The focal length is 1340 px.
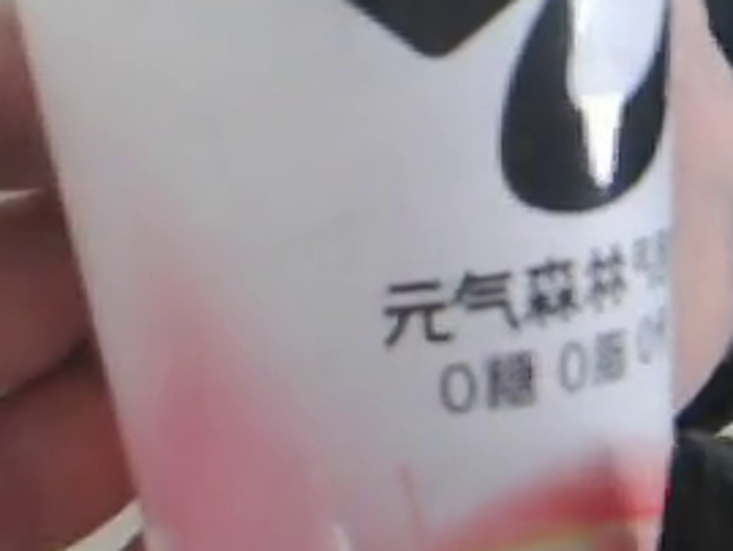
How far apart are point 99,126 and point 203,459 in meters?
0.028

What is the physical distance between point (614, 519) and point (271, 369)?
0.103ft

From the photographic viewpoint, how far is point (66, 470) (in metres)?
0.150

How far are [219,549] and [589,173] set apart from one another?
0.042 m

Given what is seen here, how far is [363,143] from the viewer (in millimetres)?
101

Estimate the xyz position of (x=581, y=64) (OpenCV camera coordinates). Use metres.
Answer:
(0.016, -0.016, 0.103)

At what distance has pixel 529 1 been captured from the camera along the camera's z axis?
10.0 cm

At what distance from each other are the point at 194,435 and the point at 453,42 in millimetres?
37

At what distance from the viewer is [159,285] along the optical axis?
0.346ft

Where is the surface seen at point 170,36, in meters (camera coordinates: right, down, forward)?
(-0.015, -0.018, 0.099)

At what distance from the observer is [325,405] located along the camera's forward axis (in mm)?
106

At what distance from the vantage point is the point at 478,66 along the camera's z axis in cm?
10.1

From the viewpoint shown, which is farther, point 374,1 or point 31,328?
point 31,328

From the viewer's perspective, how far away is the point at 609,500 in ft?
0.373

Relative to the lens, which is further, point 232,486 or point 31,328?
point 31,328

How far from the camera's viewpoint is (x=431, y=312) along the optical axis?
4.13 inches

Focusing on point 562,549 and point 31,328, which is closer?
point 562,549

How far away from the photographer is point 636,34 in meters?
0.105

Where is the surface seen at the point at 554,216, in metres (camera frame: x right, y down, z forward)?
(0.014, -0.005, 0.106)

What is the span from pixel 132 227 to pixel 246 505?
0.94 inches
